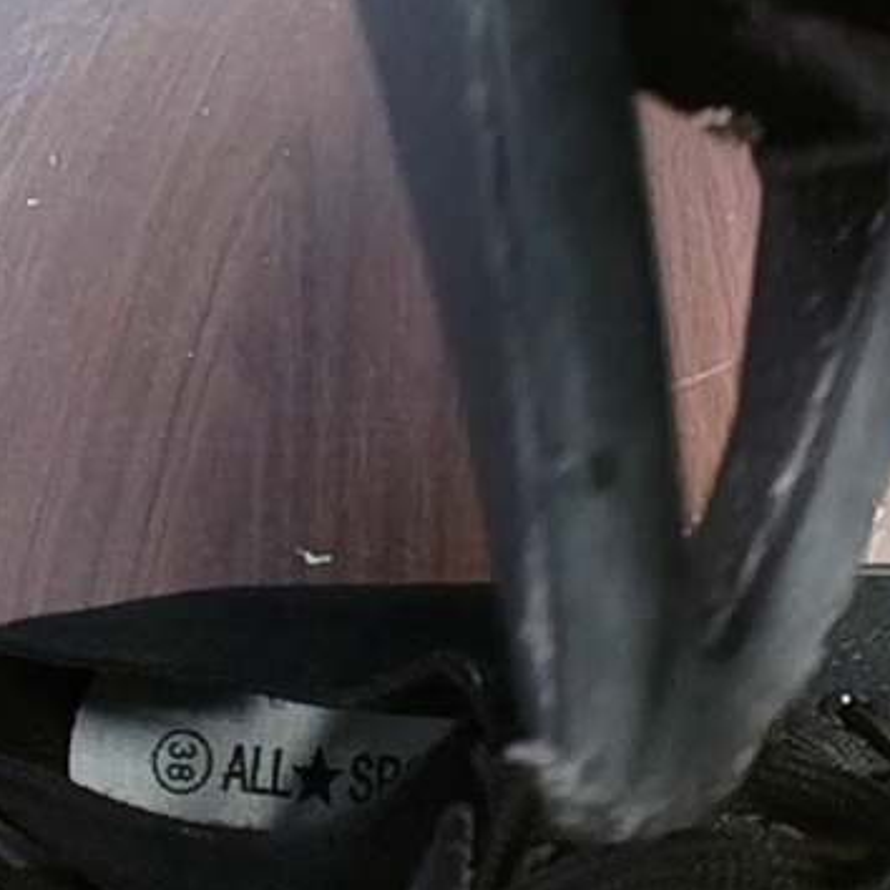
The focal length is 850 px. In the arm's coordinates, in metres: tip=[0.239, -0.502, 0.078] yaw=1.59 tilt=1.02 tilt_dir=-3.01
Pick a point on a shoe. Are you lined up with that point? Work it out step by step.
Shoe: pixel (245, 760)
Where the gripper would land, going straight down: (557, 862)
Offset right in the picture ≈ -0.057 m
Offset up in the picture ≈ 0.017 m
Picture right, in the arm's axes = (cos(yaw), sin(yaw)) = (cos(1.59), sin(1.59)) = (-0.019, 1.000)
Picture up, in the arm's axes = (-sin(yaw), cos(yaw)) = (-1.000, -0.019)
Move = offset right × picture right + offset up × picture up = -0.057 × (-0.019, 1.000) + 0.017 × (-1.000, -0.019) = (-0.016, -0.057) m
Goal = tip + move = (0.239, -0.502) + (-0.016, -0.057) = (0.223, -0.559) m
Length of the move = √((-0.016)² + (-0.057)²) = 0.059 m
Lined up (within 0.02 m)? 0.059 ≥ 0.02, so no
